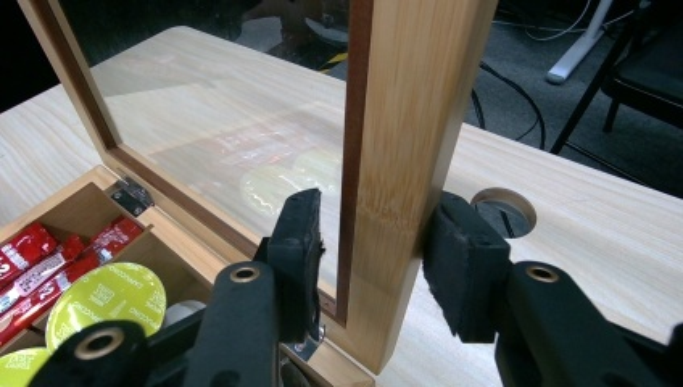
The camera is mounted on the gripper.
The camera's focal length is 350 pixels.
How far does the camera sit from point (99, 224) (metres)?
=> I'd estimate 0.247 m.
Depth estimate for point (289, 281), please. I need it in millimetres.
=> Looks like 74 mm.
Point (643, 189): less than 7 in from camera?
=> no
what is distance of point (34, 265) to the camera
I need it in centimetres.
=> Looks like 19.8 cm.
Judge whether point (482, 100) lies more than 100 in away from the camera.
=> no
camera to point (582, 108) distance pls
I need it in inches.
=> The depth is 34.1 in.
